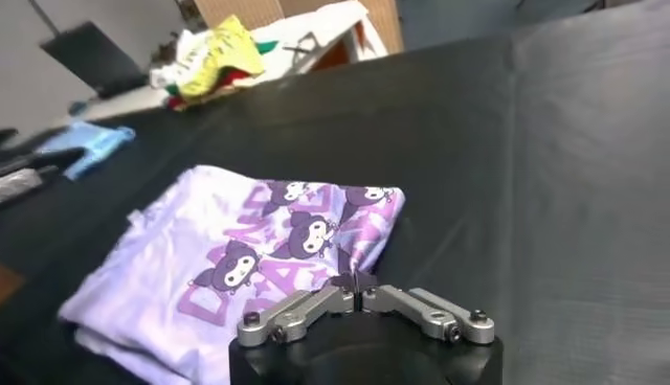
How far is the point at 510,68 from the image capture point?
1.316ft

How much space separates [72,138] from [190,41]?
48.1 centimetres

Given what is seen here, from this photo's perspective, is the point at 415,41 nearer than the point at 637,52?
No

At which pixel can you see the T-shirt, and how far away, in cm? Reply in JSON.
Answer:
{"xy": [251, 262], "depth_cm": 26.8}

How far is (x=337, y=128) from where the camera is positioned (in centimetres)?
44.6

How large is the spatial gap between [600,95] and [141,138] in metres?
0.81

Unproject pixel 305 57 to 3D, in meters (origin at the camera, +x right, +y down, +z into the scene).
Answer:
(-0.082, -0.360, 0.872)

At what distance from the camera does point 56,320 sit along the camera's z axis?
35.2 cm

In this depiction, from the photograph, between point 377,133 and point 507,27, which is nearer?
point 377,133

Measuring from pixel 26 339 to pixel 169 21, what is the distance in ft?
13.71

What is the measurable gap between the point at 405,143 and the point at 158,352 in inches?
11.21

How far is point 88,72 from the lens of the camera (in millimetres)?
1294

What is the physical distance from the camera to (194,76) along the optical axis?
2.500ft

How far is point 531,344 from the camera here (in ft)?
0.58

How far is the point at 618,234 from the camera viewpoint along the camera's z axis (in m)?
0.20

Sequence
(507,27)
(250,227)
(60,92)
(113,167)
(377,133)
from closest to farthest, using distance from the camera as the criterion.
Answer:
(250,227) → (377,133) → (113,167) → (507,27) → (60,92)

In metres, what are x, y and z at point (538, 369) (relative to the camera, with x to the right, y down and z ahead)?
(0.099, 0.084, 0.167)

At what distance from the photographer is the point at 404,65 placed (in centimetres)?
52.2
